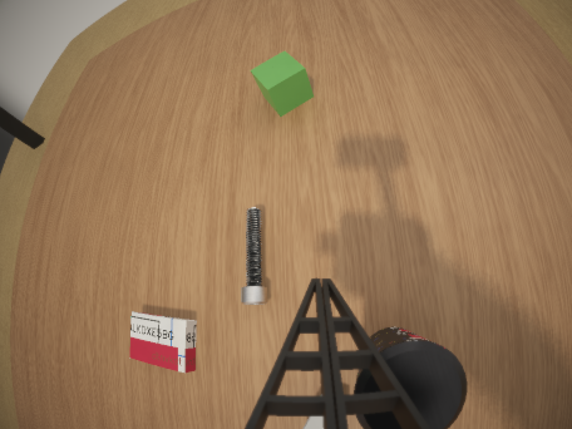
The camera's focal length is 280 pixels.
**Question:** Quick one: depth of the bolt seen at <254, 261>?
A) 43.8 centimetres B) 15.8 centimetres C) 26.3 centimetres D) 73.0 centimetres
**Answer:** C)

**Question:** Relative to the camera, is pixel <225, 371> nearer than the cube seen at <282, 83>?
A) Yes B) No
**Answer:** A)

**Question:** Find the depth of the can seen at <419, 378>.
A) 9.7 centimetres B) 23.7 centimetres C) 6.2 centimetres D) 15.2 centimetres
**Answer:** A)

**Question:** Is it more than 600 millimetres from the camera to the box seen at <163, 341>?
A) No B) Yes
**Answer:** A)

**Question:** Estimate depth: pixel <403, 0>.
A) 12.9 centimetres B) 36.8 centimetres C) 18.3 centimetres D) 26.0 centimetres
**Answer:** B)

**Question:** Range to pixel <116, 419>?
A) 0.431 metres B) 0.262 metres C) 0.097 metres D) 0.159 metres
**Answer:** B)

